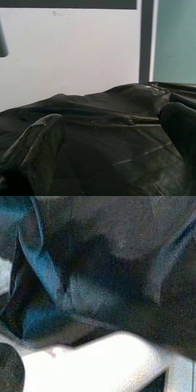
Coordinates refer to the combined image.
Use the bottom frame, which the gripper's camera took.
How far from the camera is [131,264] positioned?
0.730 feet

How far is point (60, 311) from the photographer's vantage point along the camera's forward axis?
255mm

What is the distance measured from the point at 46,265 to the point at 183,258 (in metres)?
0.102

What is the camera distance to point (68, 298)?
9.92 inches

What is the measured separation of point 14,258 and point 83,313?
0.076 metres

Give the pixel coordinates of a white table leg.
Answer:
[86,379]

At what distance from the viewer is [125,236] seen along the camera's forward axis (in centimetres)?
22.6

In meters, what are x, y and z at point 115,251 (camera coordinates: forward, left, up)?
(0.229, -0.011, 0.026)

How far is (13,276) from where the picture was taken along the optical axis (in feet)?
0.921

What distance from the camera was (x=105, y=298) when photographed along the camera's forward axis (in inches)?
9.26

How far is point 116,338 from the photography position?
0.726 ft

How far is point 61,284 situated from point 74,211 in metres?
0.050

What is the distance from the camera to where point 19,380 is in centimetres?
9.5

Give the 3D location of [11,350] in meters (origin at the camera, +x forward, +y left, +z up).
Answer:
(0.092, 0.021, -0.014)
